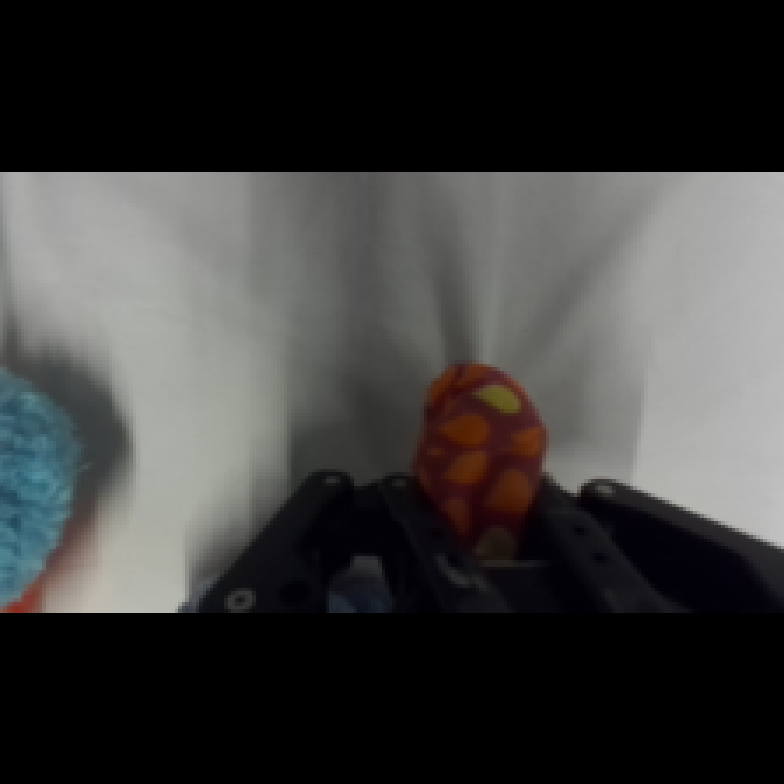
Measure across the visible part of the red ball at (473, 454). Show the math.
Actual size ≈ 3.2 cm
Endpoints: (421, 444), (541, 468)
Size in pixels = √((541 − 421)² + (468 − 444)²) = 122 px
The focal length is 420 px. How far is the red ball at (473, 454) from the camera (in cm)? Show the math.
Distance from the camera = focal length × actual size / size in pixels = 420 × 3.2 / 122 = 11.0 cm
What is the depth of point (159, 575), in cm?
16.1
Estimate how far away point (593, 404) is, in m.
0.163
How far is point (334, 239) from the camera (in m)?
0.148
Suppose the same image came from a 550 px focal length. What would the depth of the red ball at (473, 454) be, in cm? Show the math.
Distance from the camera = focal length × actual size / size in pixels = 550 × 3.2 / 122 = 14.4 cm
